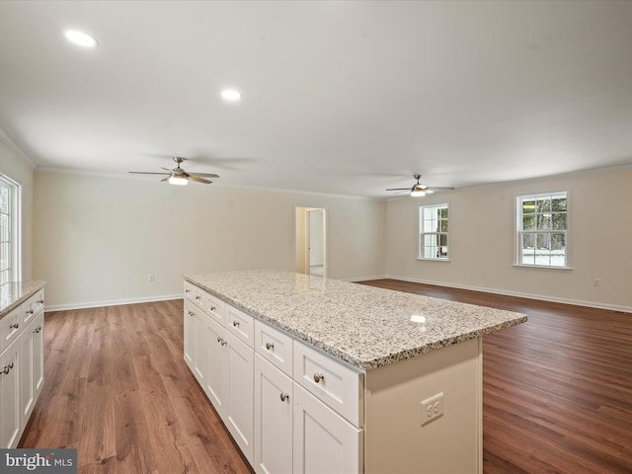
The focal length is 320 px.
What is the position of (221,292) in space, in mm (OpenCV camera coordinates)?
(-603, 357, 2037)

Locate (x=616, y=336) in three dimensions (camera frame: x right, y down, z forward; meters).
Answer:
(3.57, 1.18, 3.78)

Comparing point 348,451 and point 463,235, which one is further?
point 463,235

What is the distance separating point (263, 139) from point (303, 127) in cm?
62

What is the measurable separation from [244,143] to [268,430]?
122 inches

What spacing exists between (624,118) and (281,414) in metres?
3.89

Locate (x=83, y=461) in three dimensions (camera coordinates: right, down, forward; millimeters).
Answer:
(-1275, 1231, 1746)

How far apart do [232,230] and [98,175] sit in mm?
2542

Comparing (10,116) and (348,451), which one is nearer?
(348,451)

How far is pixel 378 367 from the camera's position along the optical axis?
39.1 inches

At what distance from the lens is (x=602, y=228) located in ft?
17.1

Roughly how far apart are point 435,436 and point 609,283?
230 inches

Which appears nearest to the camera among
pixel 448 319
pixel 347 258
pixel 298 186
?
pixel 448 319

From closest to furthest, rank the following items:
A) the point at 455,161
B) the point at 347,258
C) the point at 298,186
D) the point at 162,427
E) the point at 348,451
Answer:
1. the point at 348,451
2. the point at 162,427
3. the point at 455,161
4. the point at 298,186
5. the point at 347,258

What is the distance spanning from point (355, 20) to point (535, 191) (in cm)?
587

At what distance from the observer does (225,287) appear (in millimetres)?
2219

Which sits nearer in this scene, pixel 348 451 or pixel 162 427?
pixel 348 451

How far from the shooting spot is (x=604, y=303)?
521 centimetres

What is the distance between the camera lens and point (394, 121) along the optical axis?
121 inches

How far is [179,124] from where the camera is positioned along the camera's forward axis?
311 centimetres

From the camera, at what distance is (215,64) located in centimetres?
204

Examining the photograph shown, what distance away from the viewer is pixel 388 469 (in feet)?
3.41

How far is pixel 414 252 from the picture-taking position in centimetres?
832
